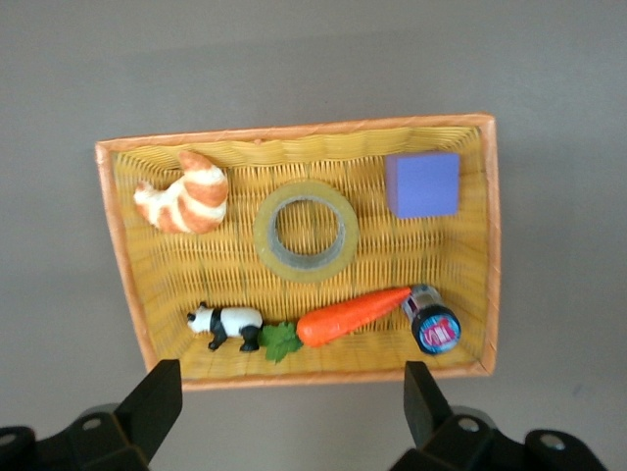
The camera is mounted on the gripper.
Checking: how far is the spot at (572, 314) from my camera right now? 480 mm.
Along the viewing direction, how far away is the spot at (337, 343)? 468 mm.
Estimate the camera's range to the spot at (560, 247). 460 mm.
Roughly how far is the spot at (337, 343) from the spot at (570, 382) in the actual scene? 322 mm.
